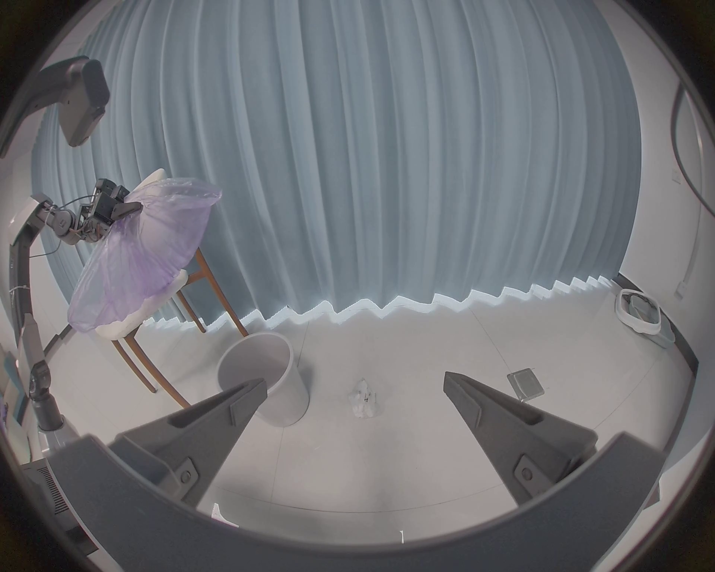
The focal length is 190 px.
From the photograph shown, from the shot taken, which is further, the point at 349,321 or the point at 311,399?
the point at 349,321

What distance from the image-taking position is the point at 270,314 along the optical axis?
94.1 centimetres

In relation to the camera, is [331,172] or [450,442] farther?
[331,172]

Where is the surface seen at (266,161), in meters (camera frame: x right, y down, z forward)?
(-0.301, -0.424, 0.552)

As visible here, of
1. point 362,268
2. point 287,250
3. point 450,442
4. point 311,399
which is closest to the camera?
point 450,442

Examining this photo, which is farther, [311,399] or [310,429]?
[311,399]

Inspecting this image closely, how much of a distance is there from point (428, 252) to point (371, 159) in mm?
417

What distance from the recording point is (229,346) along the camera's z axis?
2.641 feet

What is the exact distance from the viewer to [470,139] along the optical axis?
0.515 meters

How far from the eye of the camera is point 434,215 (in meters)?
0.659

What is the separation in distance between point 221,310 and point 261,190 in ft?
2.452

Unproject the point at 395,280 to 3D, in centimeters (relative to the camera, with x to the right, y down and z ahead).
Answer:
(18.9, -2.5, 89.4)

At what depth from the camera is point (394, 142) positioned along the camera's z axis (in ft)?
1.857

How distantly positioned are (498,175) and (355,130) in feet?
1.868

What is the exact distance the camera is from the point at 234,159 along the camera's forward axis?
1.890ft

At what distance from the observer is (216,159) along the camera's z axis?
0.526 m

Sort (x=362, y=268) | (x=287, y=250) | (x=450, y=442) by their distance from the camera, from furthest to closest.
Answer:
(x=362, y=268) > (x=287, y=250) > (x=450, y=442)

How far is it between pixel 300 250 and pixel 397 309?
53.1 cm

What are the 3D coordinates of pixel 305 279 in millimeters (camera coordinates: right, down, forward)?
(-227, -29, 860)

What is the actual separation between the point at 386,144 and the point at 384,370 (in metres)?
0.784

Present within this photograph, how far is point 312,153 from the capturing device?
53.6 cm

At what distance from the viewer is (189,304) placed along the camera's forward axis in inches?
32.48

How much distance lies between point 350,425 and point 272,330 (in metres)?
0.586
